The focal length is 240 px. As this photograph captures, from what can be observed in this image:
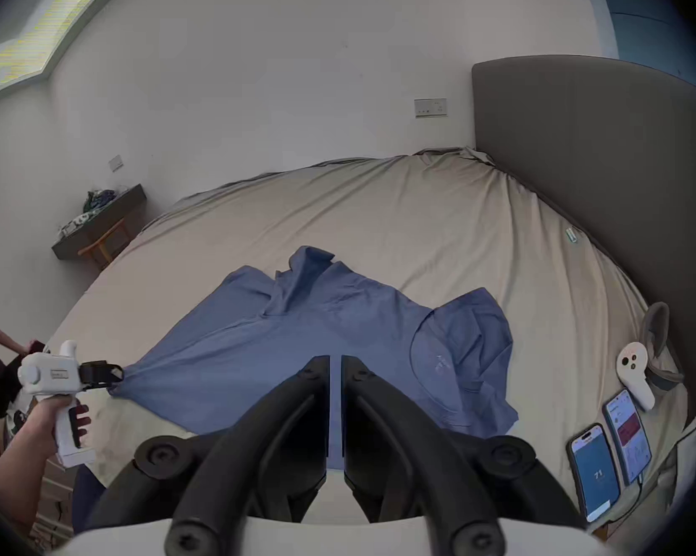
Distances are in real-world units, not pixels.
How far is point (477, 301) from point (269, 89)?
131.0 cm

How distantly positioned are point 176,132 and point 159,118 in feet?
0.56

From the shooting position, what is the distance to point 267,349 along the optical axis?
1.285 ft

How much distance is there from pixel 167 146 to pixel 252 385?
1605 mm

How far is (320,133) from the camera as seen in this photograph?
110.9cm

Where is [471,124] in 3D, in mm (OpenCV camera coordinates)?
(699, -828, 1025)

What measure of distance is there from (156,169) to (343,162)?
1.31m

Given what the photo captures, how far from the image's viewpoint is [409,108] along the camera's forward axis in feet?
3.29

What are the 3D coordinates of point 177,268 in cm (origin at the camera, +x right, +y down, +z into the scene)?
(-55.4, -2.3, 64.9)

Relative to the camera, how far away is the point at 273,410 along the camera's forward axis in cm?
6.8

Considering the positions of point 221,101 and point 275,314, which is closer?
point 275,314

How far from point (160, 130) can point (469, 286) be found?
1791 millimetres

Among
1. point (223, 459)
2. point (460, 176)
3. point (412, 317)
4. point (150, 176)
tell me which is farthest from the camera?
point (150, 176)

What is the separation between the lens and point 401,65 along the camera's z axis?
84.6 centimetres

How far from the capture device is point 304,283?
1.590 ft

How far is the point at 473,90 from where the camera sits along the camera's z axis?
86.9 centimetres

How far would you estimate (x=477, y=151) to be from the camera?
105.4cm

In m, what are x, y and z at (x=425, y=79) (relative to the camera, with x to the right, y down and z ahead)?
(0.414, -0.989, 0.887)

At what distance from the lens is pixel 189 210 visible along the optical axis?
42.14 inches

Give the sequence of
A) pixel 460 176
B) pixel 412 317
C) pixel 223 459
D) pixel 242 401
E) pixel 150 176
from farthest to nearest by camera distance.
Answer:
pixel 150 176 > pixel 460 176 > pixel 412 317 > pixel 242 401 > pixel 223 459

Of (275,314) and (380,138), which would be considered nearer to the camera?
(275,314)

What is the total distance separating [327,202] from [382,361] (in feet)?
2.00

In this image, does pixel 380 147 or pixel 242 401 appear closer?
pixel 242 401
